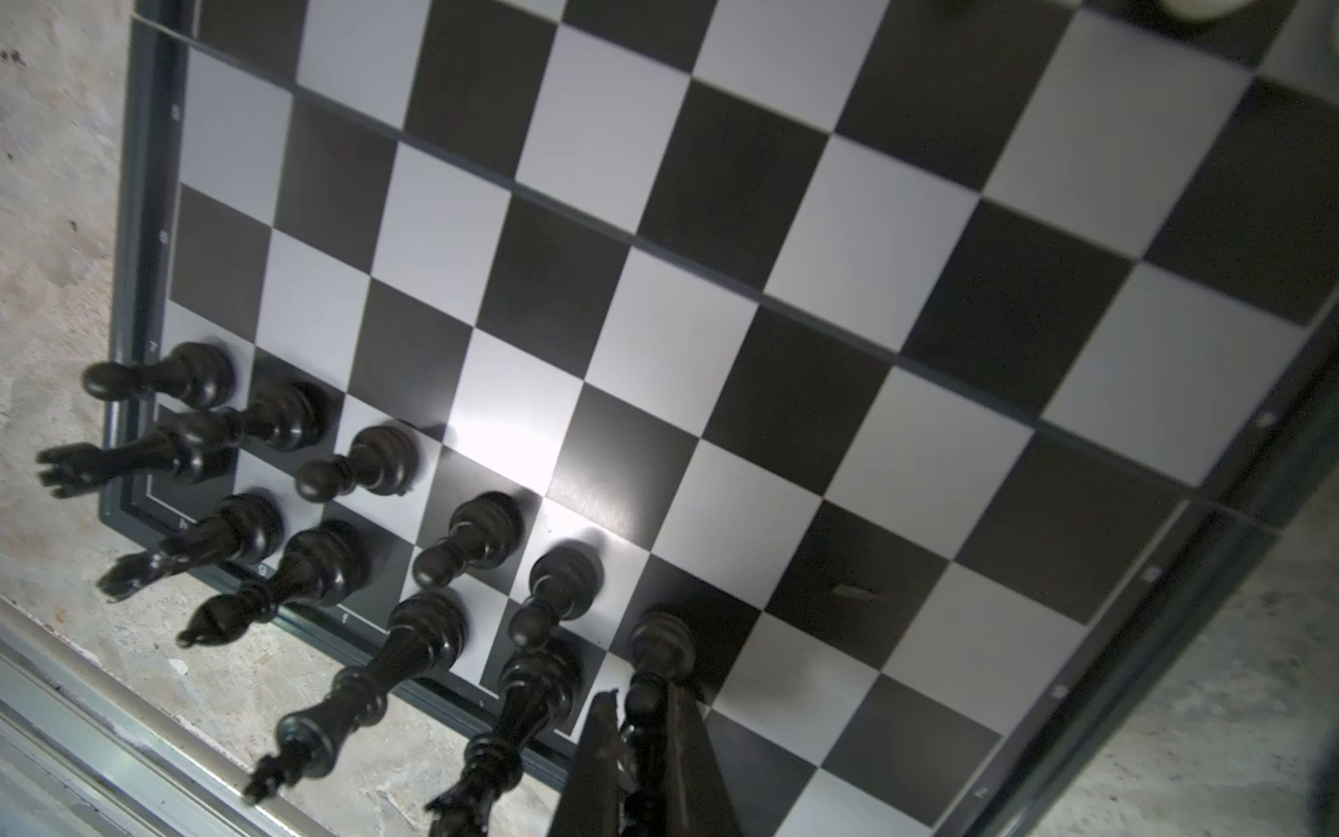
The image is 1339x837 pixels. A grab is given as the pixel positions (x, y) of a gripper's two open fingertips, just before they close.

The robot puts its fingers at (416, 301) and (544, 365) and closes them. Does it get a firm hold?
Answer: No

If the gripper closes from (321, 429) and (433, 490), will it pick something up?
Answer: Yes

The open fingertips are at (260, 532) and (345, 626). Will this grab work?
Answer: Yes

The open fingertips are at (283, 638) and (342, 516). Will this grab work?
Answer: Yes

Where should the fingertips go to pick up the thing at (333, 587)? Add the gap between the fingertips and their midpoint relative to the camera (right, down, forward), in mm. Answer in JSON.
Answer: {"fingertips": [[294, 632], [315, 514]], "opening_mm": 33, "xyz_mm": [-85, 29, 117]}

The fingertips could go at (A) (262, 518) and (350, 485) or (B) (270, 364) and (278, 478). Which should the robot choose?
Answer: B

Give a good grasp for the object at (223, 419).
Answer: [[243, 329], [301, 507]]

